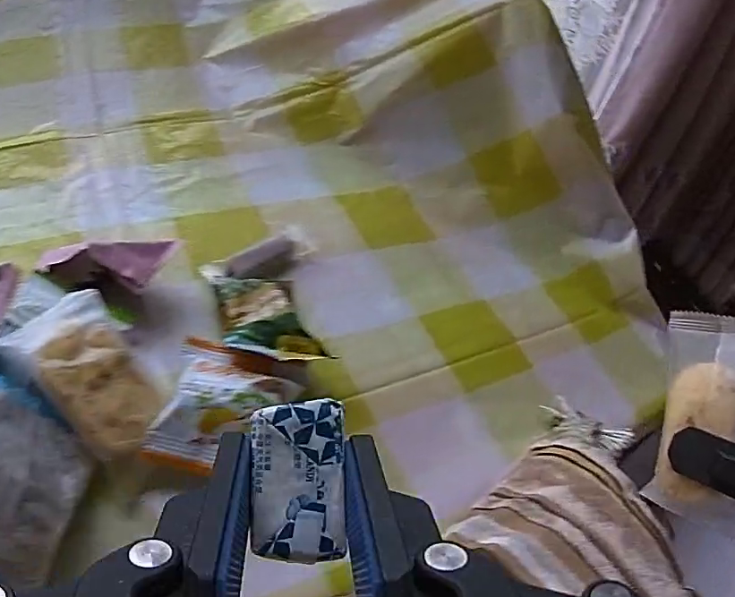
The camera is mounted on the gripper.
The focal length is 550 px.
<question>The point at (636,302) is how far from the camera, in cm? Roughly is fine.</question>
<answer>Estimated at 38 centimeters.</answer>
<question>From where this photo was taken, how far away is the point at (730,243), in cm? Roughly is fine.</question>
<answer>That's 143 centimeters.</answer>
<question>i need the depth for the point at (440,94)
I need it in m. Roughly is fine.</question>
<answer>0.40 meters from the camera.</answer>
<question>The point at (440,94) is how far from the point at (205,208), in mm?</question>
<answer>That's roughly 199 millimeters.</answer>
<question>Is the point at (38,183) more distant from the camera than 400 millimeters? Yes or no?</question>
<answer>no</answer>
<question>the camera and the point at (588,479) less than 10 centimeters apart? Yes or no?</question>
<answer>no</answer>
